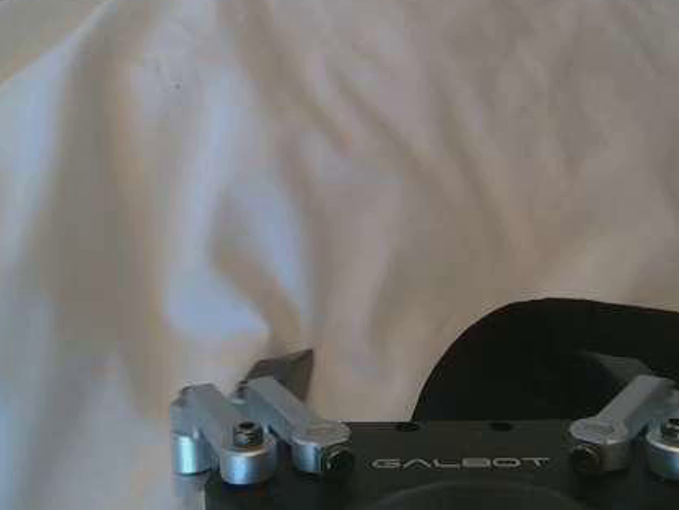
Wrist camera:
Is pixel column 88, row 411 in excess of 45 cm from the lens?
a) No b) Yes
a
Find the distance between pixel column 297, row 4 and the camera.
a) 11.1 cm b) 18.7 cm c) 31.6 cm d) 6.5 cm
c
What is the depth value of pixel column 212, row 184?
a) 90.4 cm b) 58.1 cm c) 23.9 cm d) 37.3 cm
c
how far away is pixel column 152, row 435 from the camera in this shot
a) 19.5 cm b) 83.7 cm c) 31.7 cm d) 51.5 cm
a
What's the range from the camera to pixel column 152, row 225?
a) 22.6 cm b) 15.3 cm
a
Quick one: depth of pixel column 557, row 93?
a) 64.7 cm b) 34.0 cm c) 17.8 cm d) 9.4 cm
b
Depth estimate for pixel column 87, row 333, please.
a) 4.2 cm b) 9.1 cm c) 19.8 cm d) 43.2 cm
c
